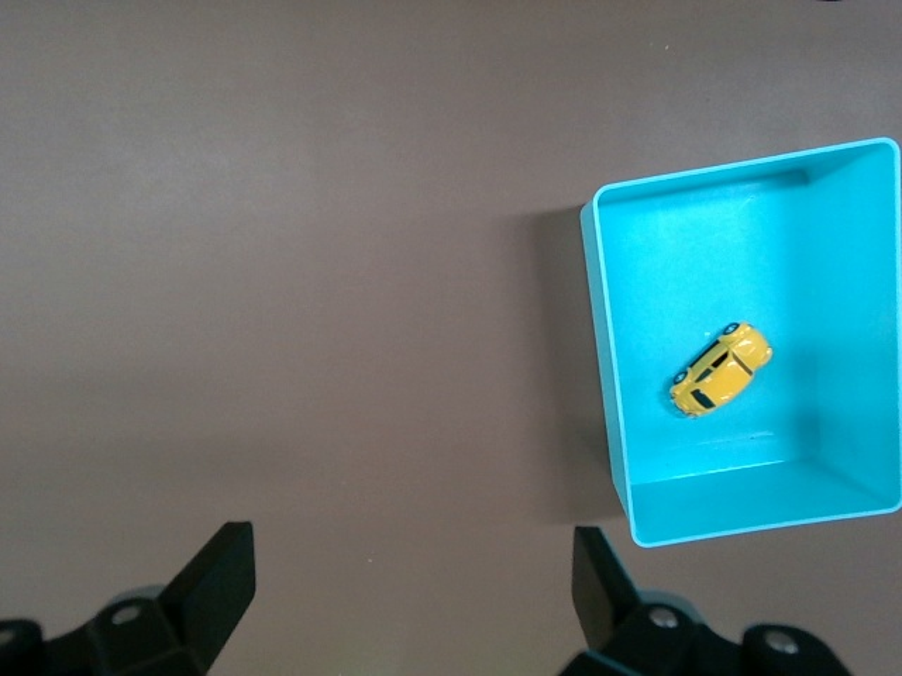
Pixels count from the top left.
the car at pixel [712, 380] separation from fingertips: 43.4 centimeters
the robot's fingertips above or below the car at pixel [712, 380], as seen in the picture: below
